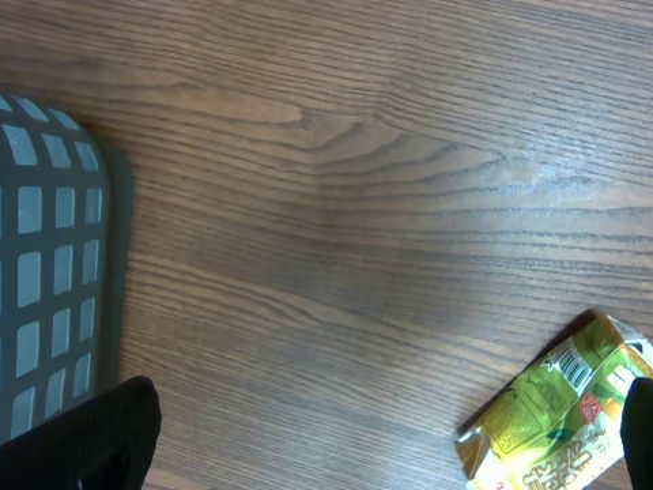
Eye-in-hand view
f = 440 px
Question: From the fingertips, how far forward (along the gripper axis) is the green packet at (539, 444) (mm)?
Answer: Roughly 109 millimeters ahead of the tips.

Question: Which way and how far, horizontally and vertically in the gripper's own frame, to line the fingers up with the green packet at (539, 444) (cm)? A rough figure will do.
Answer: Move 9 centimeters right and 14 centimeters down.

